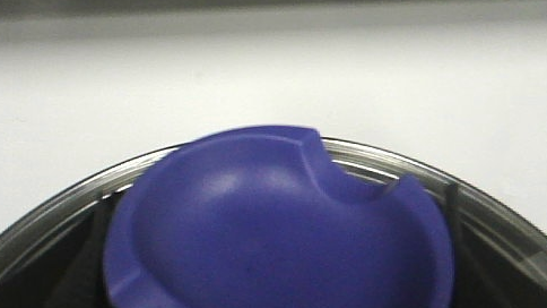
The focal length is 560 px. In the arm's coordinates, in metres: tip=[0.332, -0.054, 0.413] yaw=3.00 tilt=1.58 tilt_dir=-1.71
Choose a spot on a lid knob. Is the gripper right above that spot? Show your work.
Lid knob: pixel (275, 261)
Spot straight below the gripper: (273, 232)
Error right in the image ~ 0.000 m
Error up in the image ~ -0.012 m
Image right, in the arm's axes = (cos(yaw), sin(yaw)) = (cos(3.00), sin(3.00)) = (-0.990, 0.141)
Image up, in the arm's axes = (-sin(yaw), cos(yaw)) = (-0.141, -0.990)
Move = error right * image right + error up * image up = 0.000 * (-0.990, 0.141) + (-0.012) * (-0.141, -0.990) = (0.002, 0.012) m
Goal = tip + move = (0.332, -0.054) + (0.002, 0.012) = (0.334, -0.042) m
Length of the move = sqrt(0.002**2 + 0.012**2) = 0.012 m
Lined up (within 0.02 m)? 0.012 < 0.02, so yes
